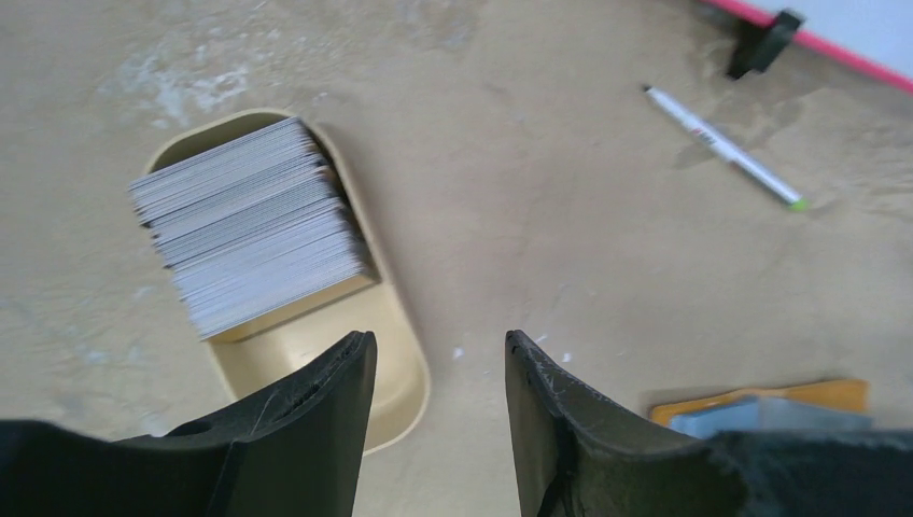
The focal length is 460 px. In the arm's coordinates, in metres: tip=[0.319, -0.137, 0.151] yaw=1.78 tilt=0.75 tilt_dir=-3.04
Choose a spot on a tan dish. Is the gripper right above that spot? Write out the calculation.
Tan dish: pixel (257, 360)
Where the gripper would land: (427, 284)
Gap right in the image ≈ -0.103 m
Gap up in the image ≈ -0.046 m
Image right, in the arm's axes = (cos(yaw), sin(yaw)) = (cos(1.78), sin(1.78)) = (-0.208, 0.978)
Image up, in the arm's axes = (-sin(yaw), cos(yaw)) = (-0.978, -0.208)
Move = gap right × image right + gap up × image up = -0.103 × (-0.208, 0.978) + (-0.046) × (-0.978, -0.208) = (0.066, -0.091) m
Target = tip + move = (0.319, -0.137) + (0.066, -0.091) = (0.385, -0.228) m
Distance to move = √(0.066² + (-0.091)²) = 0.112 m
Lined up (within 0.02 m)? 0.112 ≥ 0.02, so no
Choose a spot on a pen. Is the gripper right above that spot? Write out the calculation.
Pen: pixel (699, 128)
Where the gripper would land: (427, 284)
Gap right in the image ≈ 0.166 m
Gap up in the image ≈ 0.097 m
Image right, in the arm's axes = (cos(yaw), sin(yaw)) = (cos(1.78), sin(1.78)) = (-0.208, 0.978)
Image up, in the arm's axes = (-sin(yaw), cos(yaw)) = (-0.978, -0.208)
Move = gap right × image right + gap up × image up = 0.166 × (-0.208, 0.978) + 0.097 × (-0.978, -0.208) = (-0.129, 0.142) m
Target = tip + move = (0.319, -0.137) + (-0.129, 0.142) = (0.190, 0.005) m
Distance to move = √((-0.129)² + 0.142²) = 0.192 m
Lined up (within 0.02 m)? 0.192 ≥ 0.02, so no
